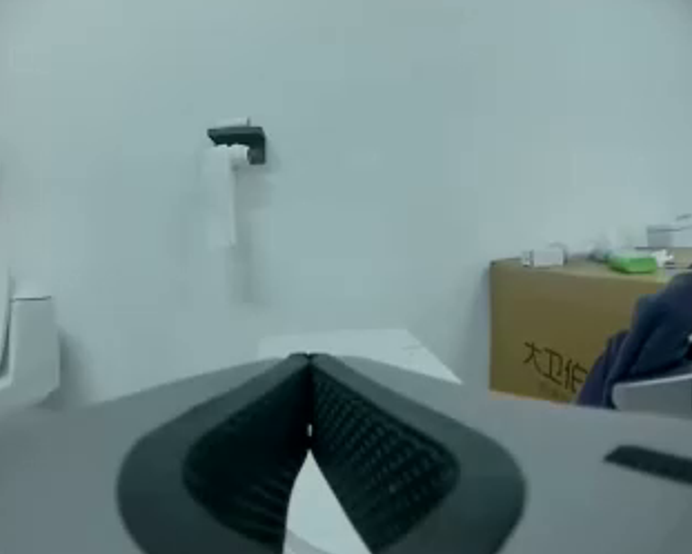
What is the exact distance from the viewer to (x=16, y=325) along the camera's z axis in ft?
2.24

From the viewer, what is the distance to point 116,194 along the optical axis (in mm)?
937

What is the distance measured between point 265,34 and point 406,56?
0.50 metres

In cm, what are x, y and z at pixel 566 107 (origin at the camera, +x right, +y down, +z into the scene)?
(86.5, -59.2, 107.5)

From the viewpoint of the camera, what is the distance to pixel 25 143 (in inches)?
33.88

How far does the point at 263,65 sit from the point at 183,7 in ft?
1.35

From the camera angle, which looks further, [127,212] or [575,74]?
[575,74]

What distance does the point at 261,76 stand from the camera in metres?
0.94

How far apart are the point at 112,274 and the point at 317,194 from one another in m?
0.74

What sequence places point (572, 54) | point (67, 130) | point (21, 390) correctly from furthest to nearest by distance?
point (572, 54)
point (67, 130)
point (21, 390)

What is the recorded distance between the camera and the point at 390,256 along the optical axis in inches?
41.94

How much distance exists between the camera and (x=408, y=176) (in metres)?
1.04

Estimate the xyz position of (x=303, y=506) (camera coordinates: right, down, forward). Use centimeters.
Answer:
(-4.1, 26.4, 36.5)

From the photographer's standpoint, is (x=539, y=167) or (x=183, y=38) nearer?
(x=183, y=38)

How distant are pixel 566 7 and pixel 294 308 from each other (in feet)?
5.38

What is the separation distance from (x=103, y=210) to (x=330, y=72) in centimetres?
90.5

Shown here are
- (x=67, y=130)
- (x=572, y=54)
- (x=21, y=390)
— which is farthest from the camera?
(x=572, y=54)

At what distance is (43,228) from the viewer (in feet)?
3.02

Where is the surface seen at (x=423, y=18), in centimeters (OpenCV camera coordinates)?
(31.1, -90.0, 96.9)

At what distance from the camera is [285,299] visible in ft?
3.43

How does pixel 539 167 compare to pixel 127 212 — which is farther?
pixel 539 167

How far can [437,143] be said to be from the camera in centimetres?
103.4

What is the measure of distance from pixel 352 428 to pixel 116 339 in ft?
3.93
